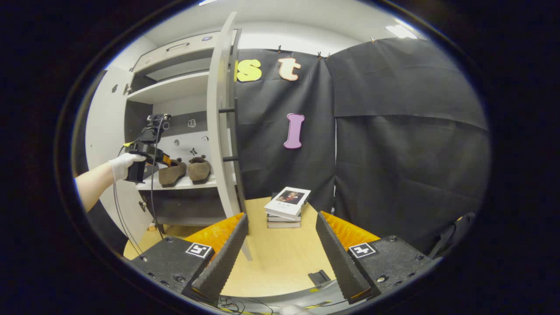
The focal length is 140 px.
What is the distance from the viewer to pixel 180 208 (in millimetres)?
534

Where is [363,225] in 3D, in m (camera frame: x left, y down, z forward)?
(-0.694, 0.615, 0.901)

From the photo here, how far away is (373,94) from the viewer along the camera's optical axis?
27.54 inches

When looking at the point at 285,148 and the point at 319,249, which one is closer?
the point at 319,249

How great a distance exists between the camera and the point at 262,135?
1.039m

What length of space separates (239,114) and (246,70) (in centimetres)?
44.8

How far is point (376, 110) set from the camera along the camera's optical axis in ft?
2.374

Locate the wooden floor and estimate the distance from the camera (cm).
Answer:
(271, 258), 43.1 cm

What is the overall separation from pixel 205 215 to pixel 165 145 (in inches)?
19.74

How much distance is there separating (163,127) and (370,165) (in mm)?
1363

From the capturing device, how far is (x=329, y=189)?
127.3 centimetres

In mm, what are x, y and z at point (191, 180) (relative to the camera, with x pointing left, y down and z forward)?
(323, 80, 431)

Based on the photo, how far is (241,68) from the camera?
87.1 centimetres

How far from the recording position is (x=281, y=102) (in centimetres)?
103.0

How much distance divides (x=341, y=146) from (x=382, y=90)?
64.9 cm

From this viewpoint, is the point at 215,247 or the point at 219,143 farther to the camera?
the point at 219,143

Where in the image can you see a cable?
[152,188]

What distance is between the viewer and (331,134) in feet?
3.786

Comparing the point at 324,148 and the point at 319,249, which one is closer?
the point at 319,249
